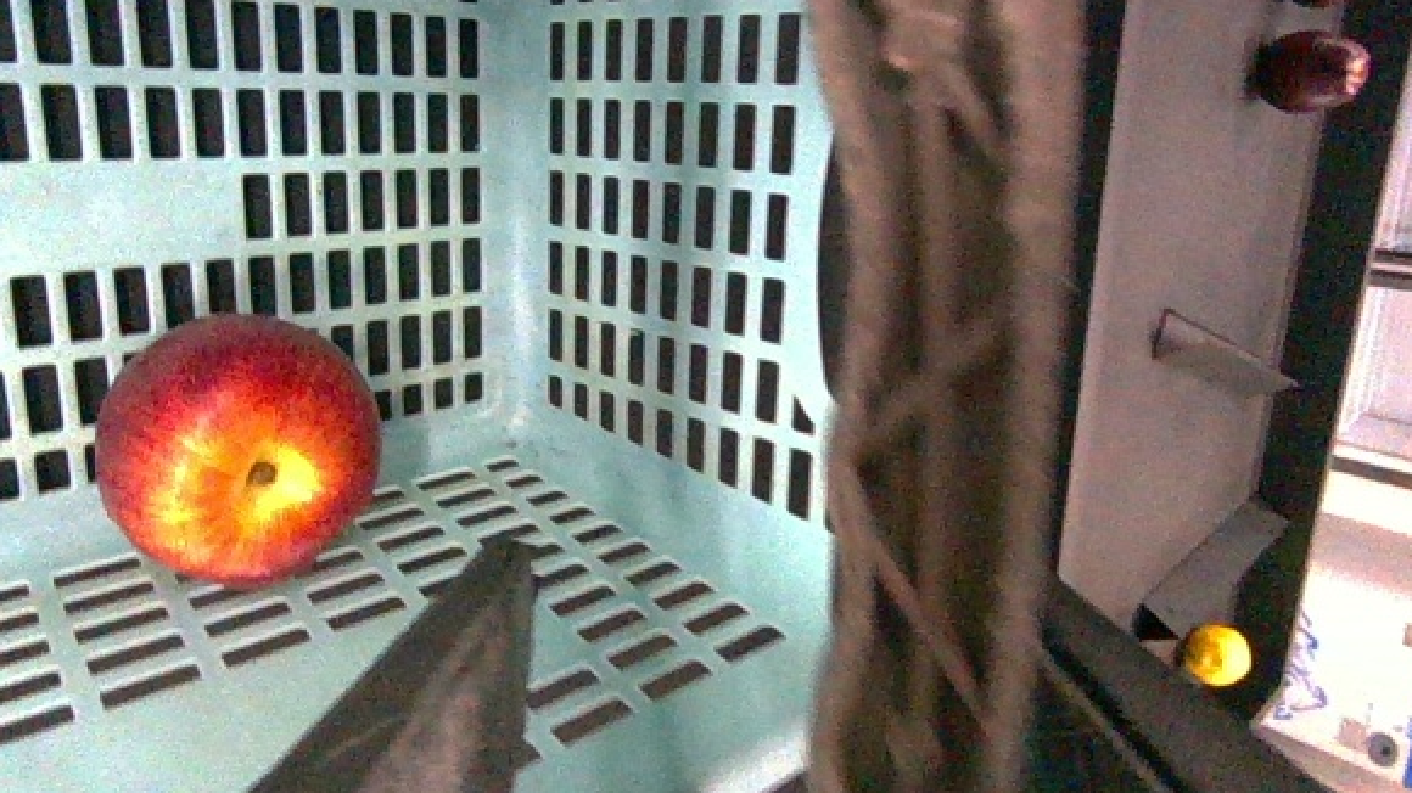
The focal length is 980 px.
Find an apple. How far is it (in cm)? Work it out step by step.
Position in the image: (237, 441)
Edges: (139, 547), (332, 345)
Size in the image = √((332 − 139)² + (547 − 345)²) = 279 px
Real size ≈ 7.8 cm
Distance from the camera = focal length × real size / size in the image = 980 × 7.8 / 279 = 27.4 cm
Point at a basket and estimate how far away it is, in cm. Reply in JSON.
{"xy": [415, 59], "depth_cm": 33.9}
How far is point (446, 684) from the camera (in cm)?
7.6
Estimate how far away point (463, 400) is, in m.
0.381
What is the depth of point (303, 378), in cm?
28.6
